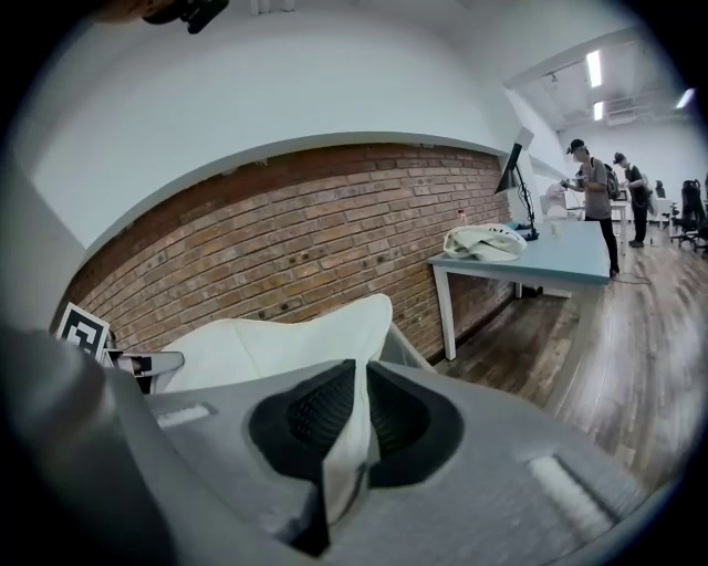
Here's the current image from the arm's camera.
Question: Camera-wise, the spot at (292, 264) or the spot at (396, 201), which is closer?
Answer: spot at (292, 264)

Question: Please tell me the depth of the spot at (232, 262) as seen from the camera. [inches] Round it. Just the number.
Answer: 24

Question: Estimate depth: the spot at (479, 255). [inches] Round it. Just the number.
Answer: 24

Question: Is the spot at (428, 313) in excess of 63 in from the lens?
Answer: no

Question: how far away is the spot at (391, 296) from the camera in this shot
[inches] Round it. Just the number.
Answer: 35

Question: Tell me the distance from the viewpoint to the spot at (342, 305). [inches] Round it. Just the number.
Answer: 31

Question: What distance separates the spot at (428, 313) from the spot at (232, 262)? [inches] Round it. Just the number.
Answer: 43

